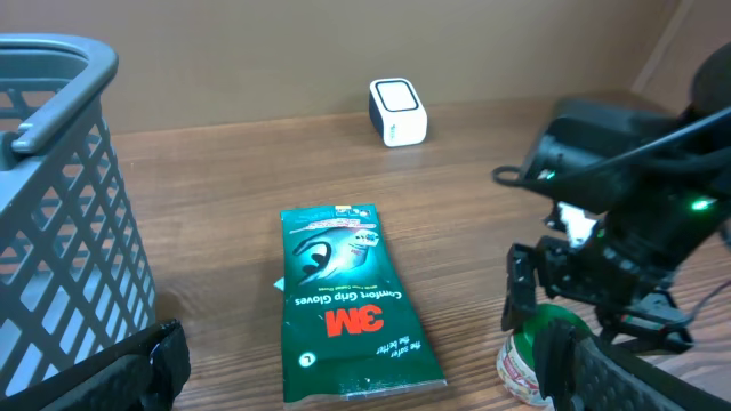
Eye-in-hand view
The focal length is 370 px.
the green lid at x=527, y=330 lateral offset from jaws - 14.3 centimetres to the right
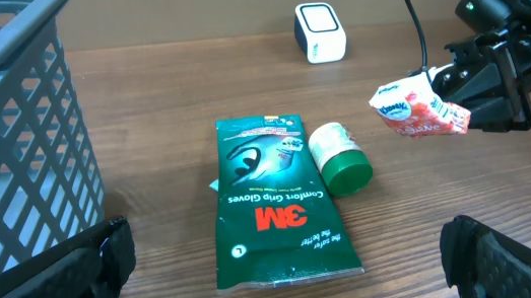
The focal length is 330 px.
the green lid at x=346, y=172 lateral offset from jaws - 6.9 centimetres to the right
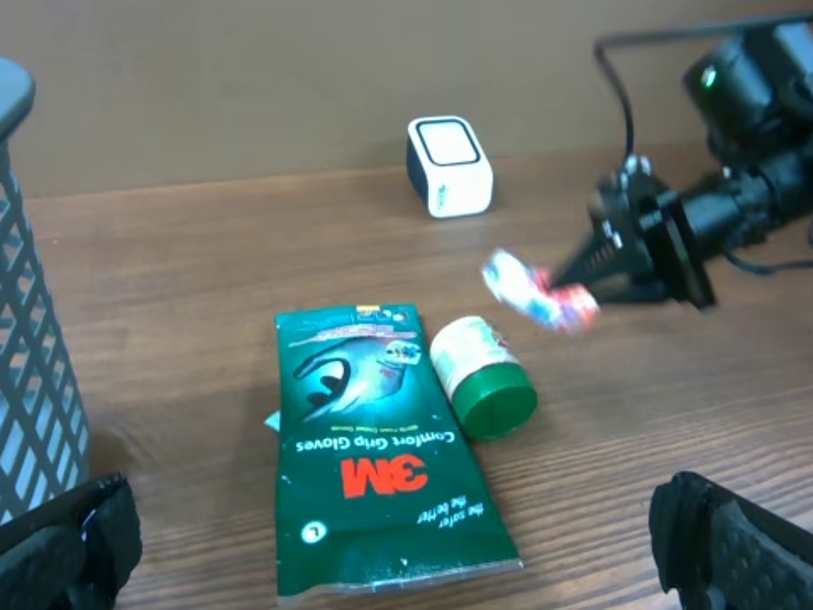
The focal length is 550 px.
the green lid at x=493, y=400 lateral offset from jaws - 6.9 centimetres to the right
